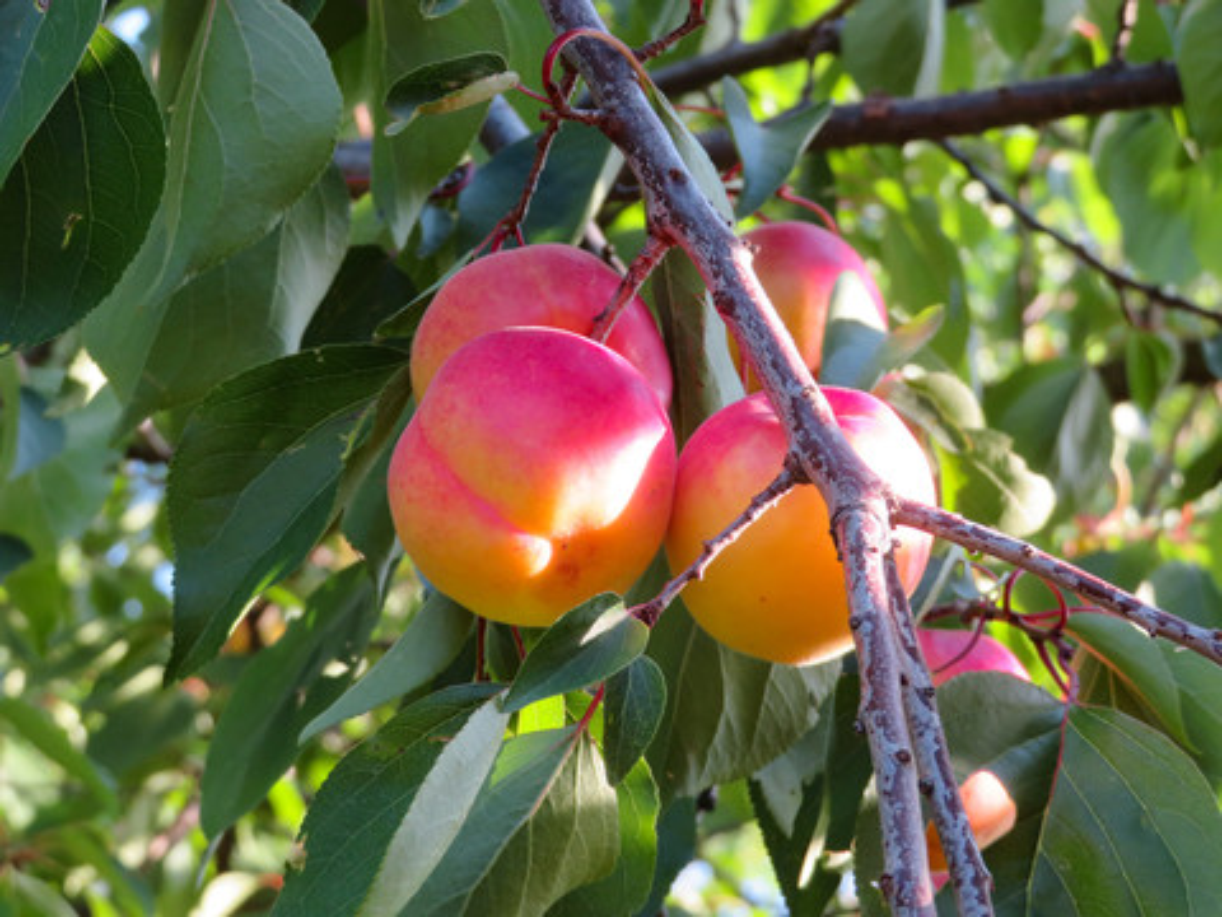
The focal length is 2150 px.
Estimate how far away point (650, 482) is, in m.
0.34
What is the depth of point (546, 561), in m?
0.33
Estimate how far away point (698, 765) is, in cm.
40.6
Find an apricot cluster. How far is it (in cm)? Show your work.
Pixel: (604, 459)
Opposite edges: (421, 408), (925, 536)
Apparent span = √((925 - 421)² + (536 - 408)²) = 520 px
Physical span ≈ 8.2 cm
Distance = focal length · physical span / apparent span = 2150 · 8.2 / 520 = 33.9 cm
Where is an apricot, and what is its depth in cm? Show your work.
Pixel: (533, 475)
Opposite edges: (464, 604), (604, 347)
Apparent span = √((604 - 464)² + (604 - 347)²) = 293 px
Physical span ≈ 4.6 cm
Distance = focal length · physical span / apparent span = 2150 · 4.6 / 293 = 33.8 cm
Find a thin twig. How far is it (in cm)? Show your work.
Pixel: (632, 284)
Opposite edges: (594, 340), (663, 238)
Apparent span = √((663 - 594)² + (340 - 238)²) = 123 px
Physical span ≈ 2.0 cm
Distance = focal length · physical span / apparent span = 2150 · 2.0 / 123 = 35.0 cm
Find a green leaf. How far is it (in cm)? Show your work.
Pixel: (260, 482)
Opposite edges: (166, 676), (334, 347)
Apparent span = √((334 - 166)² + (676 - 347)²) = 369 px
Physical span ≈ 6.7 cm
Distance = focal length · physical span / apparent span = 2150 · 6.7 / 369 = 39.0 cm
